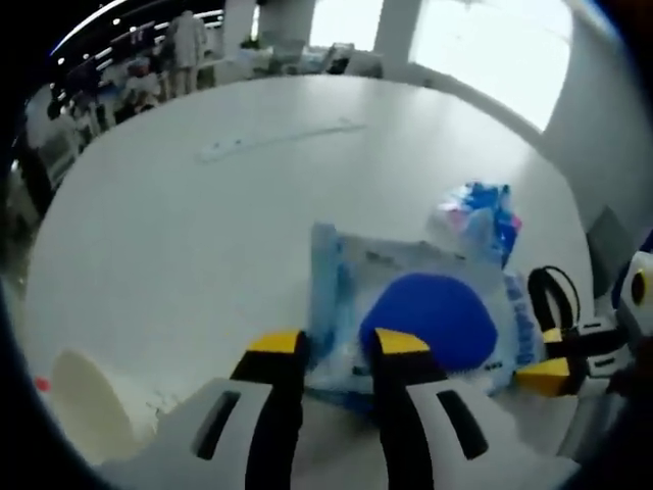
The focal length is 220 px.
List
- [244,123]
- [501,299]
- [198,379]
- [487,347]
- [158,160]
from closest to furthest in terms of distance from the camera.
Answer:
[198,379] < [487,347] < [501,299] < [158,160] < [244,123]

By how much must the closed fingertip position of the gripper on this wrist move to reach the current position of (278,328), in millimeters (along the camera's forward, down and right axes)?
(2, 5, -34)

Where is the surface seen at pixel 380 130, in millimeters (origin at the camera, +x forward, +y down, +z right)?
(354, -203, 82)

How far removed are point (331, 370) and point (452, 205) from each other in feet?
0.735

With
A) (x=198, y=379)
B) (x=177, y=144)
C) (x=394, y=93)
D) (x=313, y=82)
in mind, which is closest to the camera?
(x=198, y=379)

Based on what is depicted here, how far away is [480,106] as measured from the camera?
1.496m

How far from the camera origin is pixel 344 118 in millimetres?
369

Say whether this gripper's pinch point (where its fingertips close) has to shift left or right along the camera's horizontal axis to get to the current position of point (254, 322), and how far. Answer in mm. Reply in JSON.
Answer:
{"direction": "left", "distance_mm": 50}

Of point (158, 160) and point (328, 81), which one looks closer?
point (158, 160)

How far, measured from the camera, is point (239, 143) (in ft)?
0.876

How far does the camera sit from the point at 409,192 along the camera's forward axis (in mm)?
237

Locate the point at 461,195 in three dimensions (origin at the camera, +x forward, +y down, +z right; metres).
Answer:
(0.250, -0.061, 0.170)

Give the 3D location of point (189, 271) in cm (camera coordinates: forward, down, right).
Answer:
(14.0, 2.3, -11.3)

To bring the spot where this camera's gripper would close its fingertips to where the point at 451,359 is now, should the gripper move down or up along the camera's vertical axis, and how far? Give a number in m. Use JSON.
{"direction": "down", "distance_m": 0.028}

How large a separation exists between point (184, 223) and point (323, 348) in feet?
0.544

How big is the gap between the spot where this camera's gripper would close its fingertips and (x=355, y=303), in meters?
0.020

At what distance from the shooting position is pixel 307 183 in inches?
8.74

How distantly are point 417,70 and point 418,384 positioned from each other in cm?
287.3

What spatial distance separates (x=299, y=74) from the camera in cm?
182.9

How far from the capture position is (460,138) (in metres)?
0.439

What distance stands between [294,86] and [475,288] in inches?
27.73

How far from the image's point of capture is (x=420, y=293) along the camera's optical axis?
0.137 meters

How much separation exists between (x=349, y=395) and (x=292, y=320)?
6.0 cm

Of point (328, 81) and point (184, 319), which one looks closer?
point (184, 319)

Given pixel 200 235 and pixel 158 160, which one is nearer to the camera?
pixel 200 235

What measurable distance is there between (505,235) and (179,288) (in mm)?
336

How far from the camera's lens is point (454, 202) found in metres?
0.238
